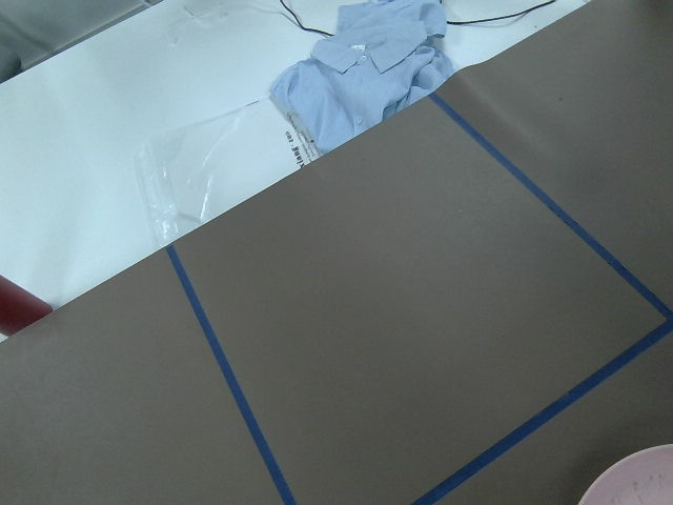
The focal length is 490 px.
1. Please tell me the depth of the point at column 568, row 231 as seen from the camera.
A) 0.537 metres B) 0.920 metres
A
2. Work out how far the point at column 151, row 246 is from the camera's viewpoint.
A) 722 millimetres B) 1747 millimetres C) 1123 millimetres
A
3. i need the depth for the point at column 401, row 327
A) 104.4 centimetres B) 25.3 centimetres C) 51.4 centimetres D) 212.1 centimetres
C
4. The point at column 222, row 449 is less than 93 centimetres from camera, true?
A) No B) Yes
B
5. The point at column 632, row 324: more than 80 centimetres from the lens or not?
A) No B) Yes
A
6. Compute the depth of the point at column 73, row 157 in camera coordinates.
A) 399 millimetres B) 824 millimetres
B
